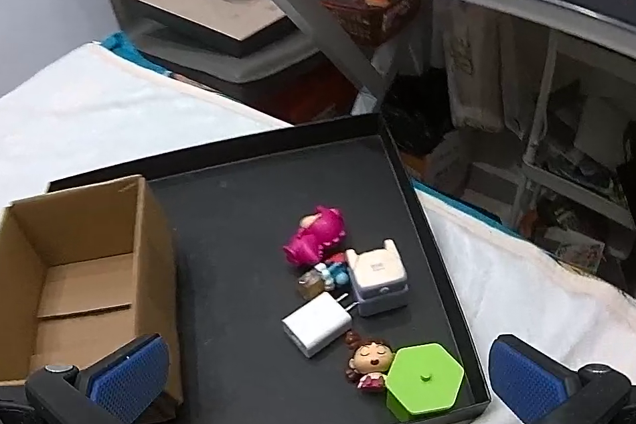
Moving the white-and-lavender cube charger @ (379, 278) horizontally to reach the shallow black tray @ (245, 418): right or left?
Left.

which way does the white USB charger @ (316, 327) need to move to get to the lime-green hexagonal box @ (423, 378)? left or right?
Right.

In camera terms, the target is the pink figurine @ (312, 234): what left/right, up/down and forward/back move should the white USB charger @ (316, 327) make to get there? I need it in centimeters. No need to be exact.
0 centimeters left / 7 centimeters up / 5 centimeters forward.

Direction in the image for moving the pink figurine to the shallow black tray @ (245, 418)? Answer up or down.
Down.

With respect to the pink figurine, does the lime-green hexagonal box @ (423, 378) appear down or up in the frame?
Down.

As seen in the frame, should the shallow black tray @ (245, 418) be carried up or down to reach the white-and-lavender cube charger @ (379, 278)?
Up.

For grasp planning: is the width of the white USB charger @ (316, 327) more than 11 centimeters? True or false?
False.

